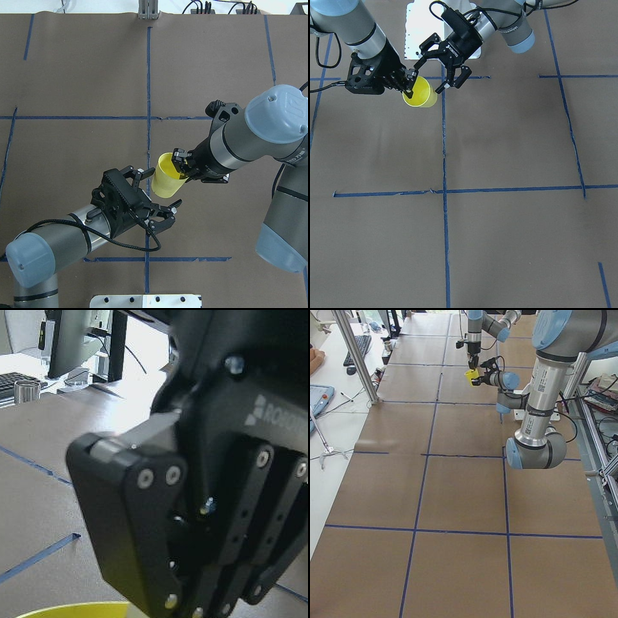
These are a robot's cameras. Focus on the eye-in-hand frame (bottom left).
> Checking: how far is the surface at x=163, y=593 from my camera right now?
0.160 m.
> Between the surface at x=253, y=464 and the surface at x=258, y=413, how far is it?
0.017 m.
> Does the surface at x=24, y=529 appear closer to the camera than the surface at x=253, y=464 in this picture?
No.
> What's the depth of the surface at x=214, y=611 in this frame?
0.179 m.
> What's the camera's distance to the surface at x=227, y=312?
0.149 m.
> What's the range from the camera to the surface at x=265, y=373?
0.153 m.
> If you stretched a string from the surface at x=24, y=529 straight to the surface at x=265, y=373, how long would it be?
0.424 m.
